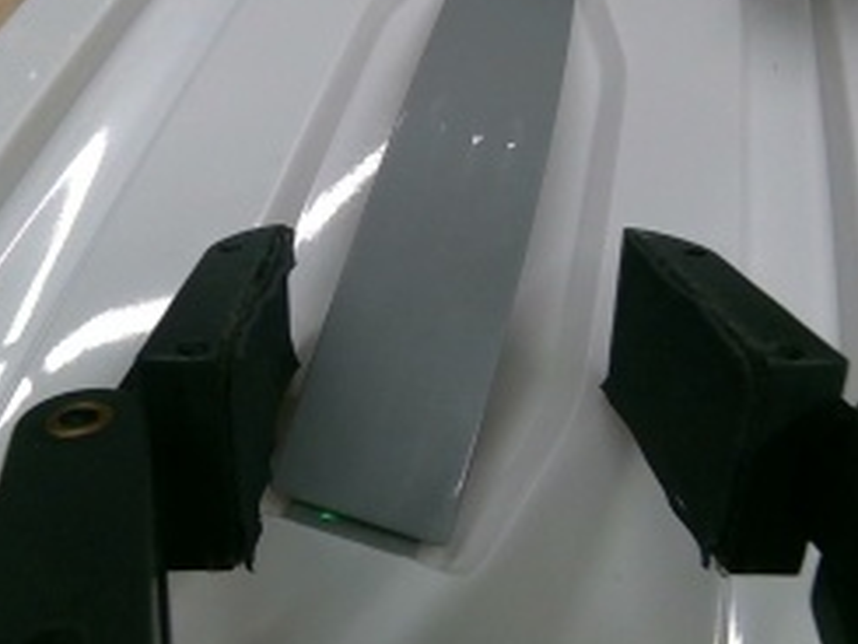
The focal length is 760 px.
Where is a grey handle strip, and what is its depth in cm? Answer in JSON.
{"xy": [379, 442], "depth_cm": 9.6}
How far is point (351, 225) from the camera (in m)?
0.124
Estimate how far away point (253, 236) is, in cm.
9.7
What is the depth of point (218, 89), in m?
0.142
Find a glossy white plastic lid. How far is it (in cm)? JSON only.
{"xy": [162, 117], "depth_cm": 13.3}
